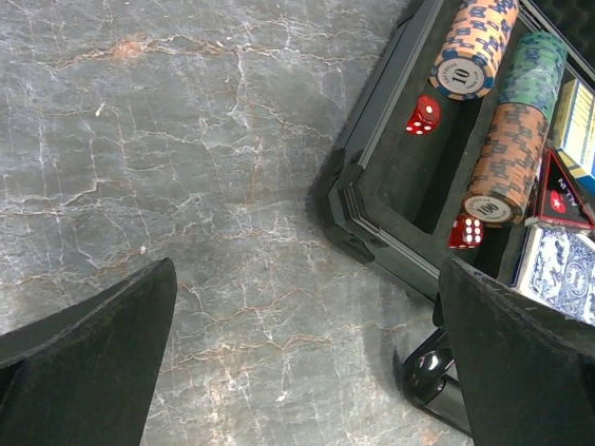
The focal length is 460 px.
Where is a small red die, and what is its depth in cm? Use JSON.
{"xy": [425, 115], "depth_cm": 26.3}
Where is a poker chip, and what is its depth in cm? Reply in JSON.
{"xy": [502, 178], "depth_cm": 25.7}
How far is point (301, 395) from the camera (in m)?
0.249
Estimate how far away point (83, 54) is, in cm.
22.4
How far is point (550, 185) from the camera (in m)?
0.278
